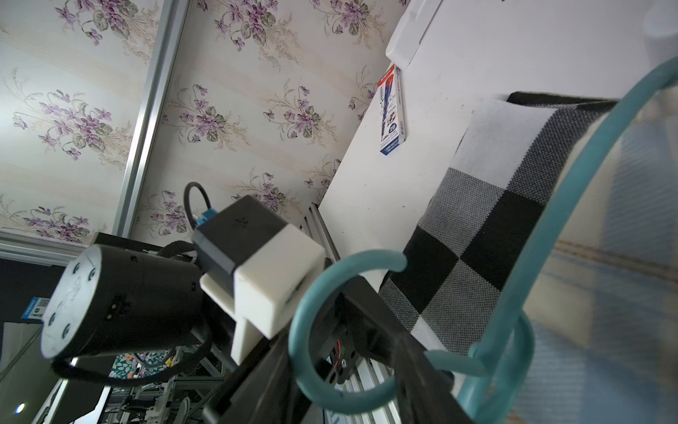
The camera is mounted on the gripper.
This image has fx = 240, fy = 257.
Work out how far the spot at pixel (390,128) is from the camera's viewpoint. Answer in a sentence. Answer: The spot at pixel (390,128) sits about 0.411 meters away.
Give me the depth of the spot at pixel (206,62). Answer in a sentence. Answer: I'd estimate 0.469 meters.
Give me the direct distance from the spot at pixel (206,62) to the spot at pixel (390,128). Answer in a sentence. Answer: The distance is about 0.384 meters.
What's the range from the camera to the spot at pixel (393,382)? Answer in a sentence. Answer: It's 0.092 meters away.
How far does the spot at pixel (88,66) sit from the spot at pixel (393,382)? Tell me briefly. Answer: About 0.644 meters, straight-line.
